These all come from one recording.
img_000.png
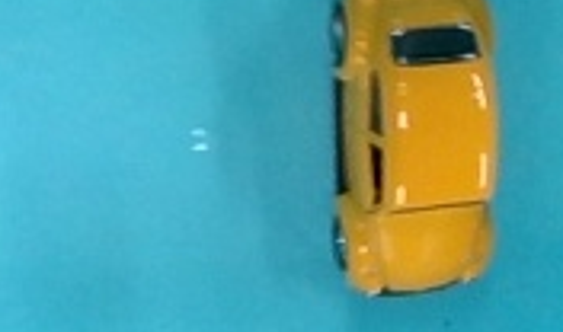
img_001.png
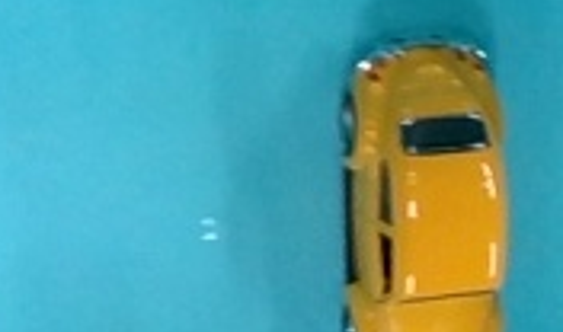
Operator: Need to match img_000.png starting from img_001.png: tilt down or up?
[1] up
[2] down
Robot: 2
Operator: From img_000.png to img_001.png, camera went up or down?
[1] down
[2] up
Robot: 2
